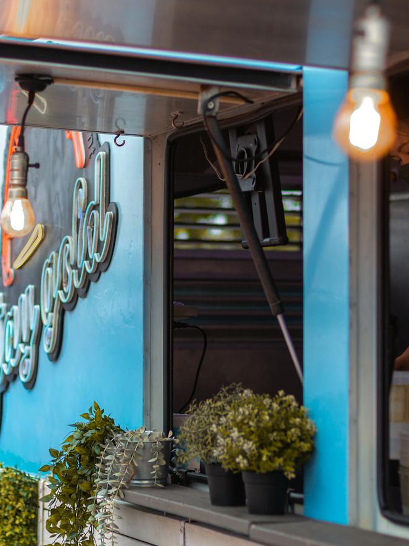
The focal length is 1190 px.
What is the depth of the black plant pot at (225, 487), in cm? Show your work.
Edge pixels: (218, 463), (218, 506)
Physical size ≈ 14.2 cm
Apparent size = 506 − 463 = 43 px
Depth = focal length × physical size / apparent size = 1190 × 14.2 / 43 = 393.0 cm
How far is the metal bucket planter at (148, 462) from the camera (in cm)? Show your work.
Edge pixels: (150, 439), (150, 487)
Physical size ≈ 18.5 cm
Apparent size = 487 − 439 = 48 px
Depth = focal length × physical size / apparent size = 1190 × 18.5 / 48 = 458.6 cm
